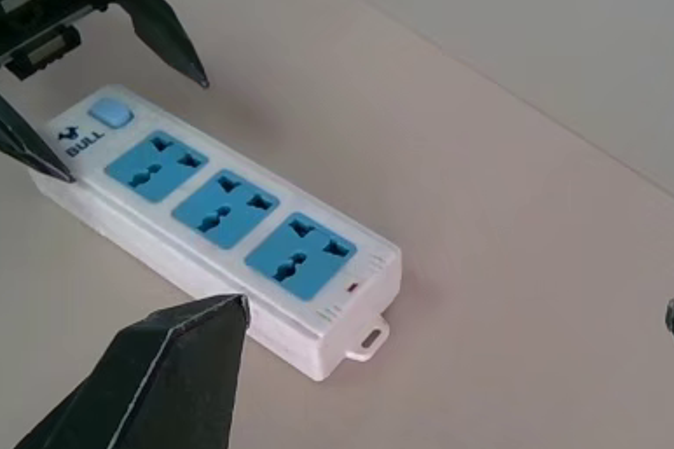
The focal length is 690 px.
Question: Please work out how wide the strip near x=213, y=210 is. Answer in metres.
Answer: 0.063 m

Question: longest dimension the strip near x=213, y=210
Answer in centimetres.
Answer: 17.8 cm

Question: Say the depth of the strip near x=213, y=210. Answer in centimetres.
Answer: 28.6 cm

